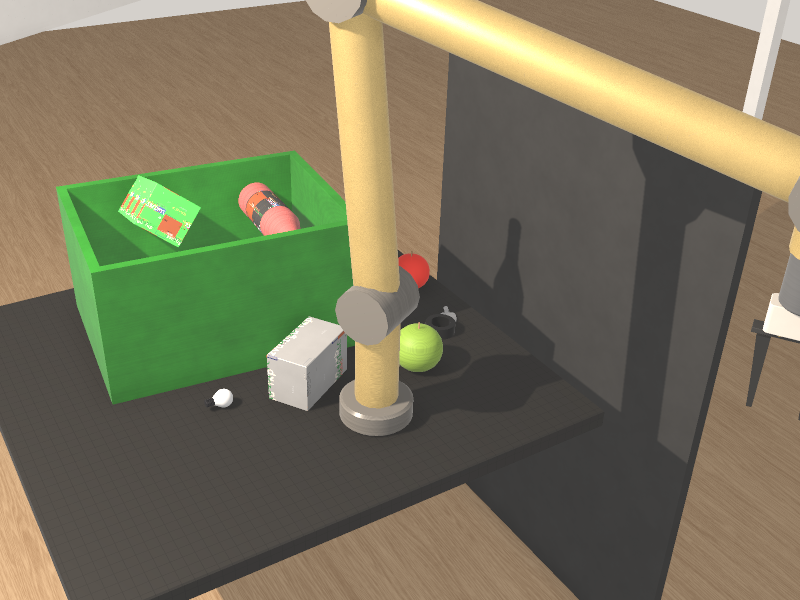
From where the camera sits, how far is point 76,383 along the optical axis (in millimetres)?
1404

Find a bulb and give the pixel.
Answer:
(220, 399)

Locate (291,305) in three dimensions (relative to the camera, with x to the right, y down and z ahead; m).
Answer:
(-0.164, 0.008, 1.418)

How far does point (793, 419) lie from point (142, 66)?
148.09 inches

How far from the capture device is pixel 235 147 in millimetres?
4021

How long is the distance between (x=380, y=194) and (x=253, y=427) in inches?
15.69

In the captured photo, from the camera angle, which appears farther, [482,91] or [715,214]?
[482,91]

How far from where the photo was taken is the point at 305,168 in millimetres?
1566

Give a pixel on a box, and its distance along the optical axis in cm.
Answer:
(159, 210), 134.4 cm

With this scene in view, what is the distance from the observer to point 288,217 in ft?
4.877

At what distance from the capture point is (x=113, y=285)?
1272mm

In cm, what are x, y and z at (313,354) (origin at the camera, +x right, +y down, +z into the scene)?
(-12.4, 7.8, 134.8)

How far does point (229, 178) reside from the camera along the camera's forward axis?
1588 mm

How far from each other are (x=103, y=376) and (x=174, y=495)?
0.287 m

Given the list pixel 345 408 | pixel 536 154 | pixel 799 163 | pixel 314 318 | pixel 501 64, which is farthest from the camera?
pixel 536 154

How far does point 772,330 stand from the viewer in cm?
98.6

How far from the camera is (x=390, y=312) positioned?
3.987 feet

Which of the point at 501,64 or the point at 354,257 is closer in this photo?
the point at 501,64

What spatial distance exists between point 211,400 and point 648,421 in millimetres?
760
